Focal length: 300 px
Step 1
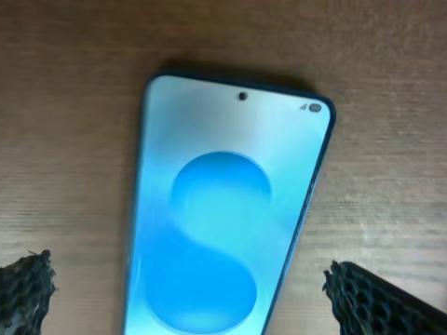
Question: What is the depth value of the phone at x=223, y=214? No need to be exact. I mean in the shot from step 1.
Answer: About 137 mm

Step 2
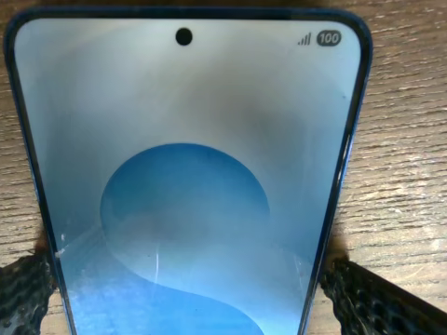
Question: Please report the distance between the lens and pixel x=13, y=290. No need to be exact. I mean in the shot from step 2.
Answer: About 78 mm

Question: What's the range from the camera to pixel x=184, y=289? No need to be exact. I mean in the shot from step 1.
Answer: About 149 mm

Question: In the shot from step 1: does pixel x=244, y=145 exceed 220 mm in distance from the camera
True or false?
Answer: False

